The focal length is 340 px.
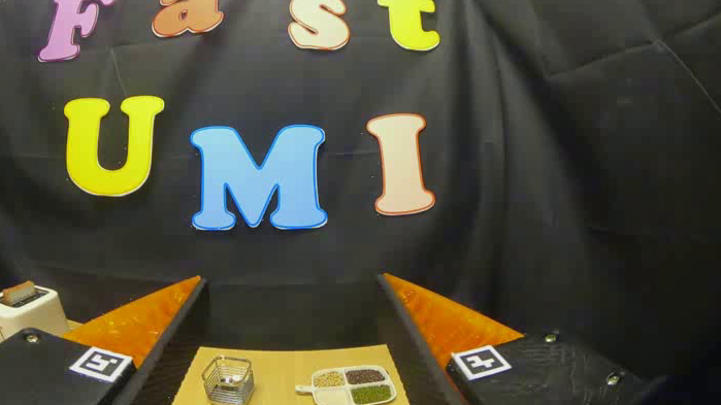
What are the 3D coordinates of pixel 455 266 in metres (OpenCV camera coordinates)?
(0.268, 0.208, 0.908)

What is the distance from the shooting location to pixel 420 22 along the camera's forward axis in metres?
0.899

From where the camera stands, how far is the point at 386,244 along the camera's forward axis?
86.8cm

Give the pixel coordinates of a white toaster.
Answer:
[24,308]

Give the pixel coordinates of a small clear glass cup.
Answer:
(227,380)

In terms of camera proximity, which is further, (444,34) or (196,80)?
(444,34)

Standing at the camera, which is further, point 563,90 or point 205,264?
point 205,264

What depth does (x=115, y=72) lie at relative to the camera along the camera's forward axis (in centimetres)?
69.7

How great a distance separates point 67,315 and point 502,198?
130.0 cm

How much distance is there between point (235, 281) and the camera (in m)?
0.792

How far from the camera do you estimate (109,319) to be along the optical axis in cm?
9.0

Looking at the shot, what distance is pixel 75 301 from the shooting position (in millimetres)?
684

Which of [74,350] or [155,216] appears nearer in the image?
[74,350]

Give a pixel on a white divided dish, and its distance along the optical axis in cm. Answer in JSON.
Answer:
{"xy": [352, 386], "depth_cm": 59.5}

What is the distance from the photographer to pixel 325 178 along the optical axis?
0.834 metres

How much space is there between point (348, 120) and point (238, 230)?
424mm

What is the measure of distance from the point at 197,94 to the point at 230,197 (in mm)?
325

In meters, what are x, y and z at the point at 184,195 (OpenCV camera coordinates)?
(-0.432, -0.009, 0.758)

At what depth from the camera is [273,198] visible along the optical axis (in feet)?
2.663

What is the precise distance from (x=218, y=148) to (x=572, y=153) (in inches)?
32.62
